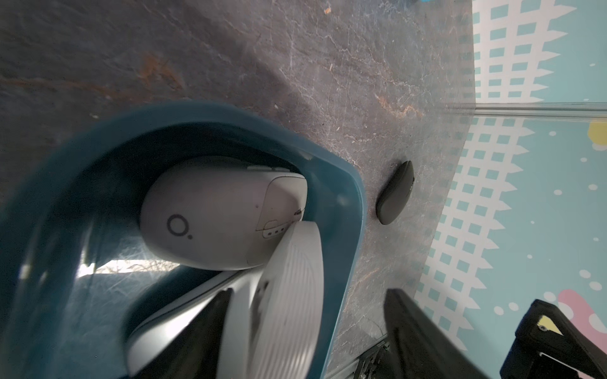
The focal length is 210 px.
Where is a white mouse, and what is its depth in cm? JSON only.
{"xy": [220, 208], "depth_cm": 10.8}
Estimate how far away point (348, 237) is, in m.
0.167
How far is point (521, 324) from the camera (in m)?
0.241
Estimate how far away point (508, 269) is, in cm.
62.3
